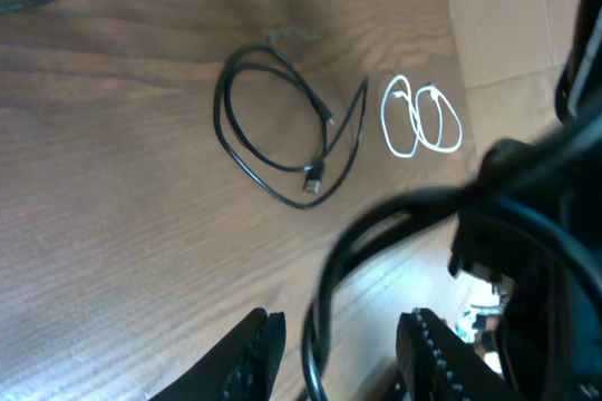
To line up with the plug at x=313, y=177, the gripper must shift left.
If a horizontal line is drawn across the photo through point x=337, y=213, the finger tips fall below it.
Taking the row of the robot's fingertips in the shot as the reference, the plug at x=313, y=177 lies above it.
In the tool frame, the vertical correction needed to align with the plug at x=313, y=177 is 7.0 cm down.
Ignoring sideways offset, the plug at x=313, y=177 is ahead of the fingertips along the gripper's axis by 27.3 cm.
